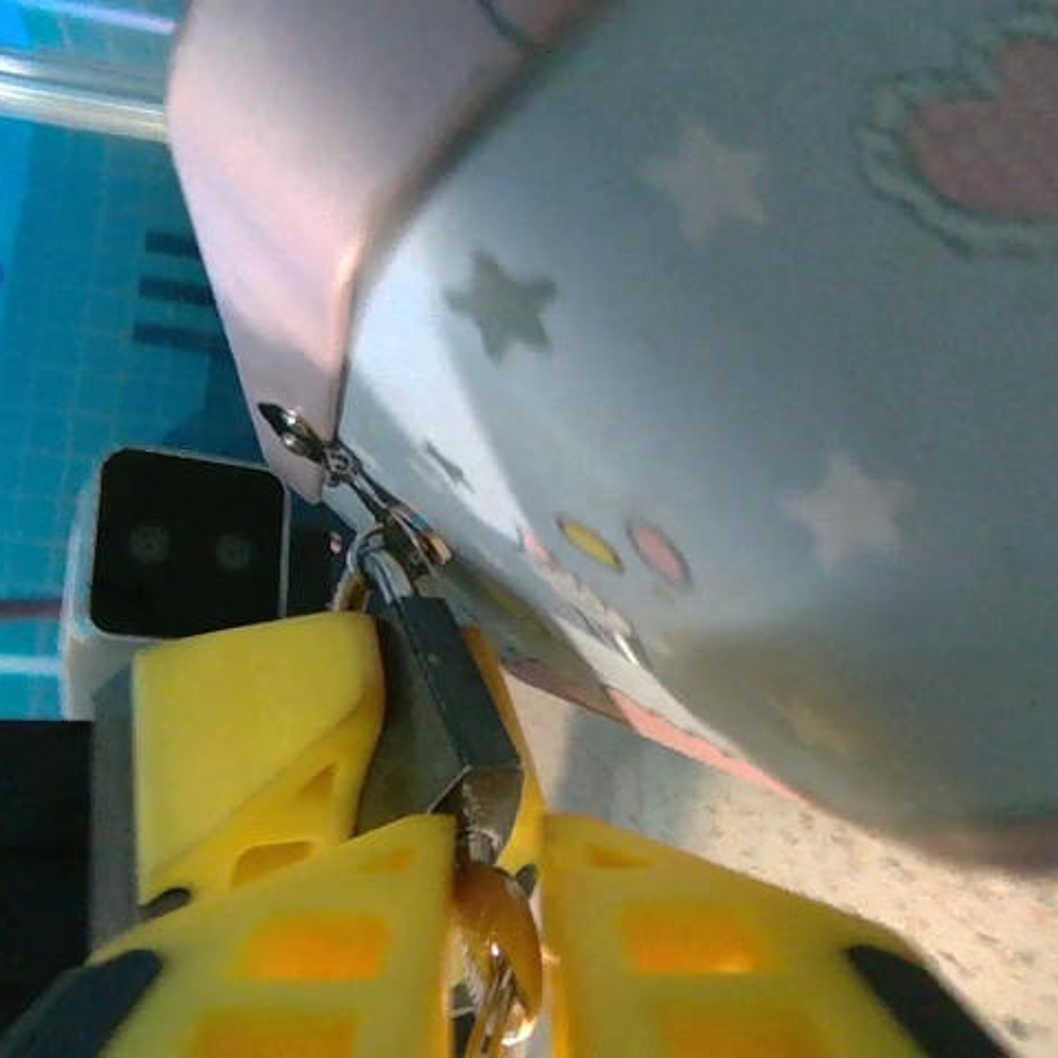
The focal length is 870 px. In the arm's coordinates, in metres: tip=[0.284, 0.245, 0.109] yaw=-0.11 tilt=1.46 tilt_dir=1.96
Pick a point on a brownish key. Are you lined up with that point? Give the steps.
Brownish key: pixel (501, 937)
Where the gripper would land if it went straight down: (496, 858)
Offset right in the image ≈ -0.007 m
Offset up in the image ≈ -0.007 m
Image right, in the arm's axes = (cos(yaw), sin(yaw)) = (cos(-0.11), sin(-0.11)) = (0.994, -0.110)
Image up, in the arm's axes = (-sin(yaw), cos(yaw)) = (0.110, 0.994)
Move = offset right × image right + offset up × image up = -0.007 × (0.994, -0.110) + (-0.007) × (0.110, 0.994) = (-0.008, -0.006) m
Target = tip + move = (0.284, 0.245) + (-0.008, -0.006) = (0.276, 0.239) m
Distance to move = √((-0.008)² + (-0.006)²) = 0.010 m
Lined up (within 0.02 m)? 0.010 < 0.02, so yes
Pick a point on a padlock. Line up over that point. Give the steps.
Padlock: pixel (439, 695)
Where the gripper would land if it went straight down: (496, 858)
Offset right in the image ≈ 0.006 m (measured in the arm's xy plane; from this camera angle, the point appears left of the landing spot)
Offset up in the image ≈ 0.016 m
Image right, in the arm's axes = (cos(yaw), sin(yaw)) = (cos(-0.11), sin(-0.11)) = (0.994, -0.110)
Image up, in the arm's axes = (-sin(yaw), cos(yaw)) = (0.110, 0.994)
Move = offset right × image right + offset up × image up = 0.006 × (0.994, -0.110) + 0.016 × (0.110, 0.994) = (0.008, 0.015) m
Target = tip + move = (0.284, 0.245) + (0.008, 0.015) = (0.292, 0.260) m
Distance to move = √(0.008² + 0.015²) = 0.017 m
Already lined up (within 0.02 m)? 0.017 < 0.02, so yes
